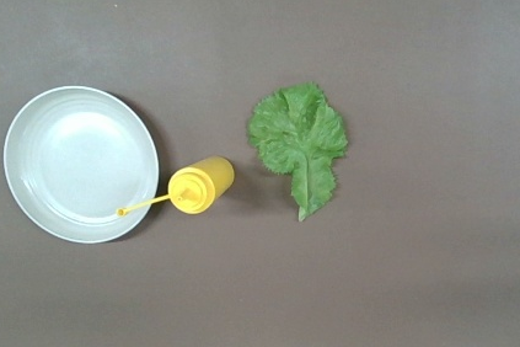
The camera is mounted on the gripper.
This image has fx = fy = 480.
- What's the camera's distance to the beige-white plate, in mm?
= 617
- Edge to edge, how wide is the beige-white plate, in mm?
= 198
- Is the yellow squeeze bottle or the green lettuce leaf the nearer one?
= yellow squeeze bottle
